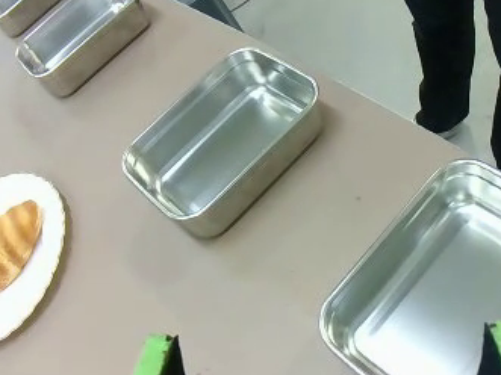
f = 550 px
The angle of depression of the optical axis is 52 deg.
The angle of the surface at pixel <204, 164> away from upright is 88 deg.
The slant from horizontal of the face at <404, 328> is 1 deg.
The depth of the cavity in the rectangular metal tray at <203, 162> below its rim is 5.3 cm.
